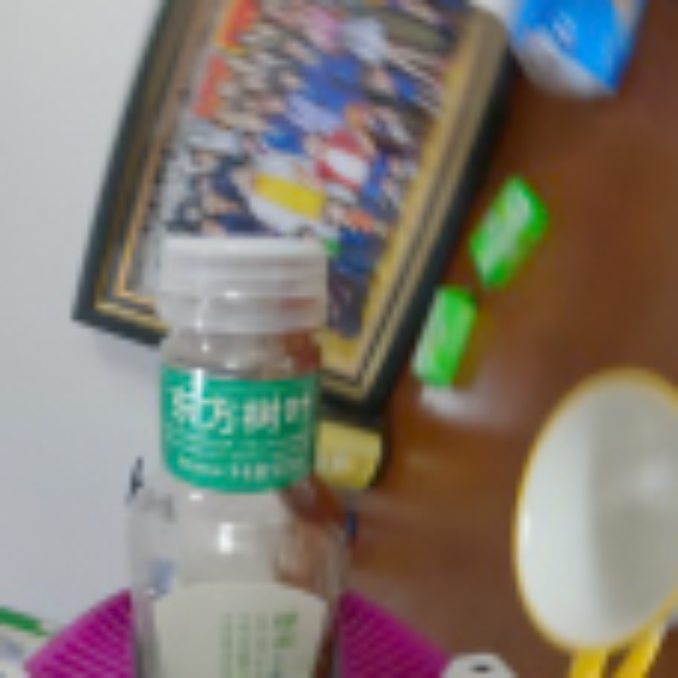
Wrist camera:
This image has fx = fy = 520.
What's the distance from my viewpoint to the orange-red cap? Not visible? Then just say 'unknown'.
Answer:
unknown
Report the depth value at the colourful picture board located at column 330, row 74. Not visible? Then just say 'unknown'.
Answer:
44.6 cm
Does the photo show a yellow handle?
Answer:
yes
